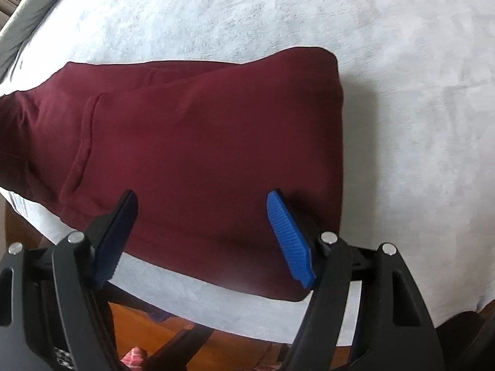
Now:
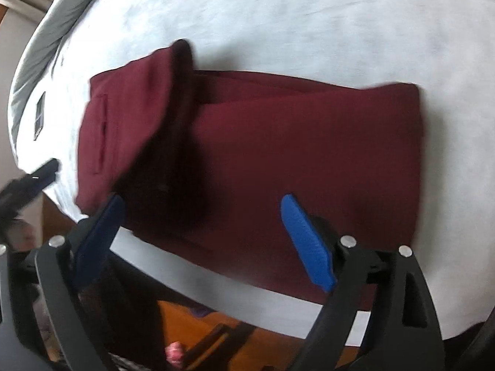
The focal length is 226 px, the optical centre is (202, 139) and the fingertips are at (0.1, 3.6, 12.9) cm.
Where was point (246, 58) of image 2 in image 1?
[169, 50]
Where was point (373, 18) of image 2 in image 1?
[295, 2]
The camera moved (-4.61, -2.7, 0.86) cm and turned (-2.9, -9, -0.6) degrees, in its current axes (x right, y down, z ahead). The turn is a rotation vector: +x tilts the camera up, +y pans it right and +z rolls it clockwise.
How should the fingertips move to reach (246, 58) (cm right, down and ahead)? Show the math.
Same point in image 1: (169, 50)
Lens distortion: too large to triangulate
Estimated depth ≈ 23.3 cm
Right of the camera ≈ 4.8 cm
Down from the camera ≈ -8.8 cm
From the fingertips = (right, down, depth) - fingertips = (4.8, -8.8, 23.3) - (0.1, 3.6, 12.9) = (4.7, -12.4, 10.4) cm
Is that point where the fingertips would close? no
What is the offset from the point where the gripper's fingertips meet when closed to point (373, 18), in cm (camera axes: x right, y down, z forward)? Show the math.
Same point in image 1: (295, 2)
Lens distortion: too large to triangulate
Estimated depth ≈ 15.3 cm
Right of the camera ≈ 17.1 cm
Down from the camera ≈ -12.2 cm
From the fingertips = (right, down, depth) - fingertips = (17.1, -12.2, 15.3) - (0.1, 3.6, 12.9) = (17.0, -15.8, 2.4) cm
Is that point where the fingertips would close? no
